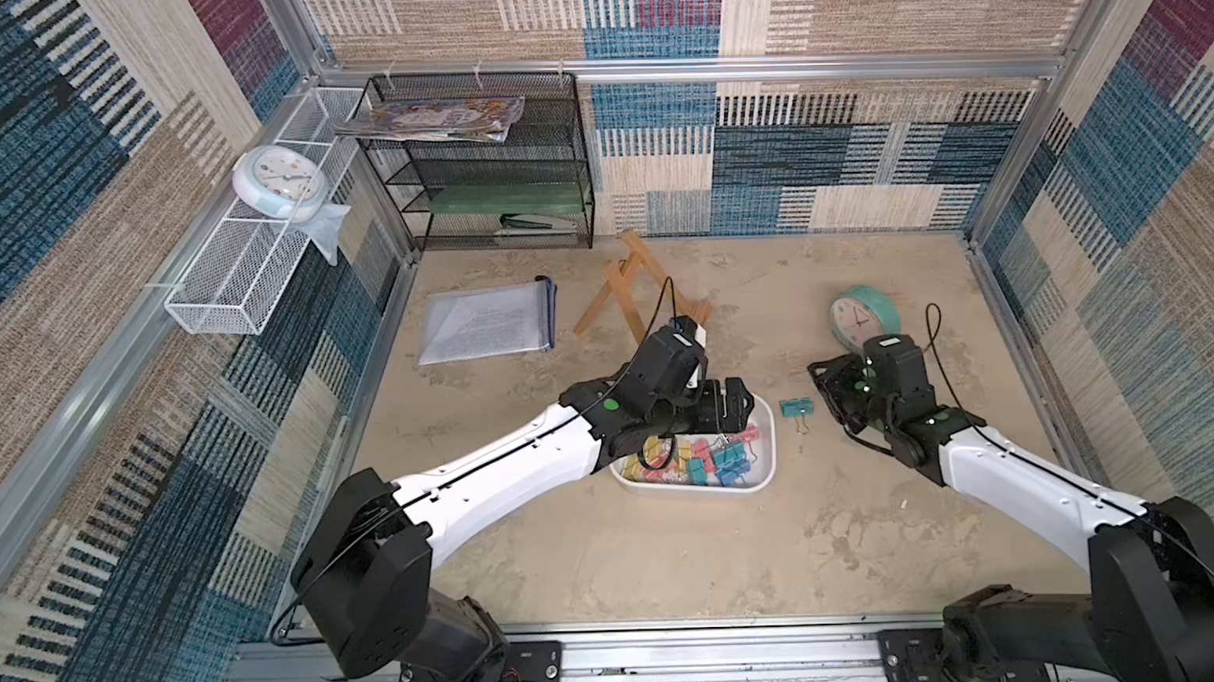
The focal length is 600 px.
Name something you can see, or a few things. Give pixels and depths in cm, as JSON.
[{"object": "black stapler on shelf", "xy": [513, 221], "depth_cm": 112.8}, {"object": "black mesh shelf rack", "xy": [531, 188], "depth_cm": 112.2}, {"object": "magazine on shelf top", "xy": [416, 118], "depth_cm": 88.4}, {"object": "white wire mesh basket", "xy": [233, 283], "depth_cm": 71.4}]
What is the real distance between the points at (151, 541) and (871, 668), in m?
0.858
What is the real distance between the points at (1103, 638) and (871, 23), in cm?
82.8
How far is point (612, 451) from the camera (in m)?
0.582
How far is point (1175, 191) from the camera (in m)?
0.773
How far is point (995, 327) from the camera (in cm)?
109.4
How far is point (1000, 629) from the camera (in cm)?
61.5
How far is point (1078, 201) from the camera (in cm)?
96.1
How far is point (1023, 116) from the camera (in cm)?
105.4
